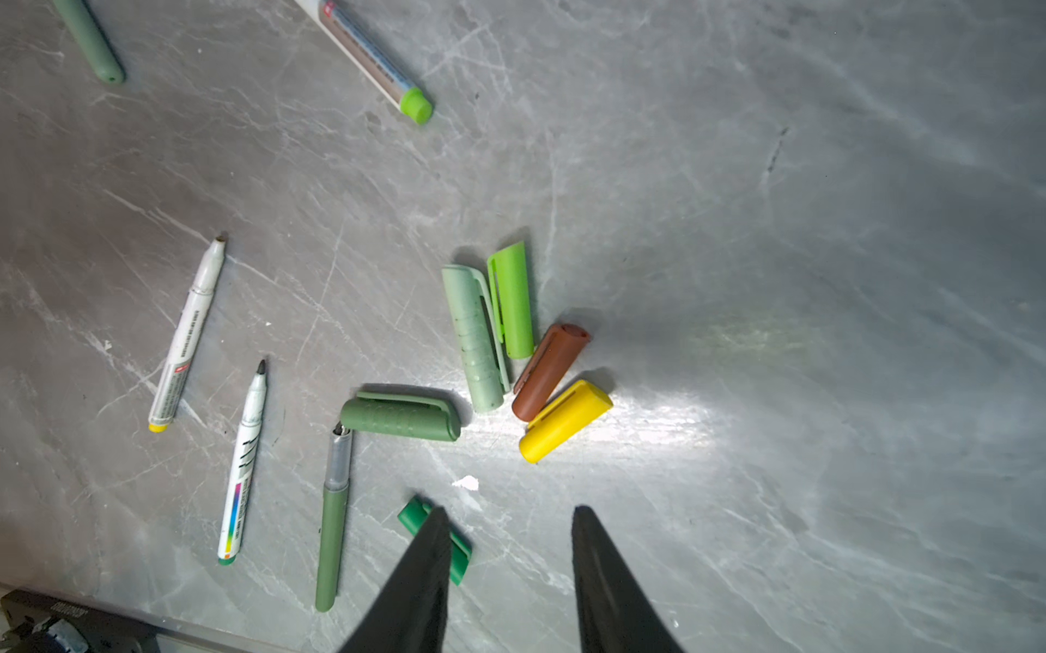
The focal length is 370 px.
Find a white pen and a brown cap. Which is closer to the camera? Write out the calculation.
White pen: pixel (201, 293), depth ≈ 19.0 cm
Brown cap: pixel (564, 341), depth ≈ 13.8 cm
Comparison: 13.8 < 19.0
Answer: brown cap
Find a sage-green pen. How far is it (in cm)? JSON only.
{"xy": [335, 486], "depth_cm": 18.7}
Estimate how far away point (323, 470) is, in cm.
20.0
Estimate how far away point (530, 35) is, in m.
0.13
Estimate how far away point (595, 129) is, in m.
0.13
